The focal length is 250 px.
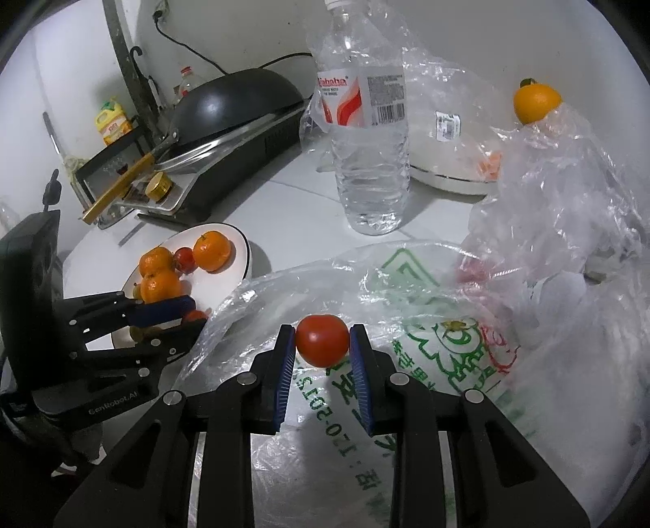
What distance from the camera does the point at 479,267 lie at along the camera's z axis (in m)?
0.13

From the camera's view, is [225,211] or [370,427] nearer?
[370,427]

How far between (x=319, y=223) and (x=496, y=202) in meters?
0.18

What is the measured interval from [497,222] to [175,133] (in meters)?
0.49

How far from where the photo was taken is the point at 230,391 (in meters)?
0.07

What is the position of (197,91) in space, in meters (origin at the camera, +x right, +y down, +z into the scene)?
(-0.233, -0.328, 0.344)

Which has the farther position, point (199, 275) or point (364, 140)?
point (199, 275)

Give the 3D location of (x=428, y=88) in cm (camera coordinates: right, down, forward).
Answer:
(11.5, -19.1, 20.2)

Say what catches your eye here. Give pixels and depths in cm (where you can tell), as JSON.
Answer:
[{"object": "clear plastic bag", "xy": [427, 337]}, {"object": "wok", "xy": [235, 99], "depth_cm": 34.5}, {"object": "water bottle", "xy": [367, 154]}]

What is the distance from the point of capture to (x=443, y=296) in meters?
0.14

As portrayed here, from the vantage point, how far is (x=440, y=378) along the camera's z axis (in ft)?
0.45

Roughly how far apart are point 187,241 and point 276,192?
145mm

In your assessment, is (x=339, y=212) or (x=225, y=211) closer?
(x=339, y=212)

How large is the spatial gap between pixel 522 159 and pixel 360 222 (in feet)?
0.53

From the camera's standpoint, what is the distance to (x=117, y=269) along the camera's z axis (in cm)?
32.5

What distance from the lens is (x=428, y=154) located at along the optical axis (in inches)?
9.22

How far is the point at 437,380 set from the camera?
0.448 ft

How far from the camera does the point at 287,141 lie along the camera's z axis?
17.45 inches
